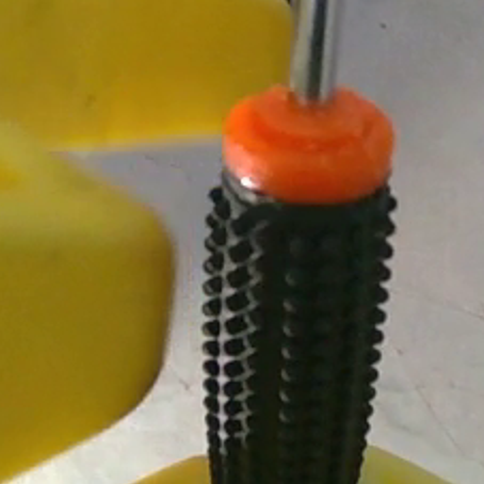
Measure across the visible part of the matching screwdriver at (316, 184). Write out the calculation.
Actual span ≈ 1.3 cm
Edges: (222, 180), (388, 188)
Span in pixels = √((388 - 222)² + (188 - 180)²) = 166 px
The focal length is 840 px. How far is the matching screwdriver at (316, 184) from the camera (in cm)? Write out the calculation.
Distance = focal length · actual span / span in pixels = 840 · 1.3 / 166 = 6.6 cm
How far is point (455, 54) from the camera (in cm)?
33.4
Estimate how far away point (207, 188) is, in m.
0.396
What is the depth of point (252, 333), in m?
0.066
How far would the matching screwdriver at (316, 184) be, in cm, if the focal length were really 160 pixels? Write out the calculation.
Distance = focal length · actual span / span in pixels = 160 · 1.3 / 166 = 1.3 cm
